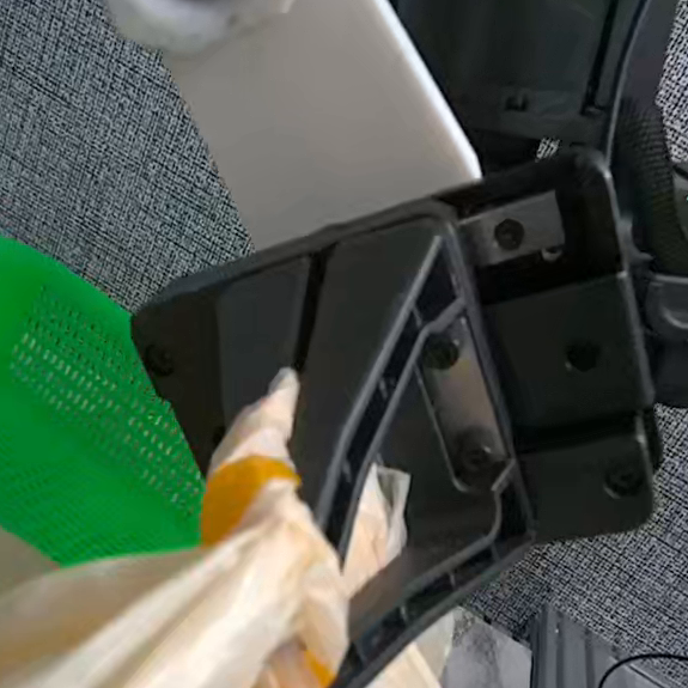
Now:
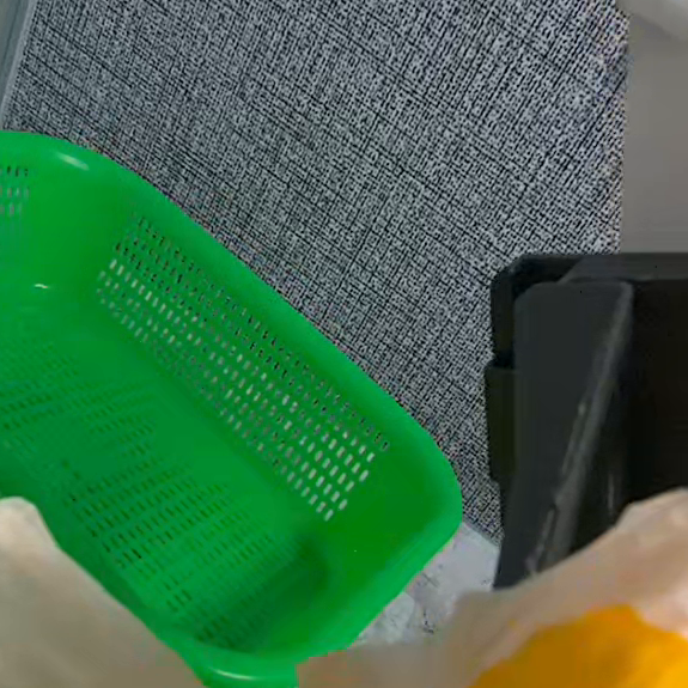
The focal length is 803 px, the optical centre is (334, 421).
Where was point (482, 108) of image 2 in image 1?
hidden
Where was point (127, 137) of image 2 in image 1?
[39, 221]
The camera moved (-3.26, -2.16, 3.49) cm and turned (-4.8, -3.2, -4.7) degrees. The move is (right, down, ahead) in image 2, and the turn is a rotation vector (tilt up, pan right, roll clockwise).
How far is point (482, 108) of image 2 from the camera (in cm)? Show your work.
In image 1: hidden, so can't triangulate
Depth by eye ≈ 61.4 cm
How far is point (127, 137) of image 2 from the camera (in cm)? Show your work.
In image 1: (39, 221)
Lens distortion: small, but non-square pixels can throw off triangulation
Depth by eye ≈ 72.3 cm
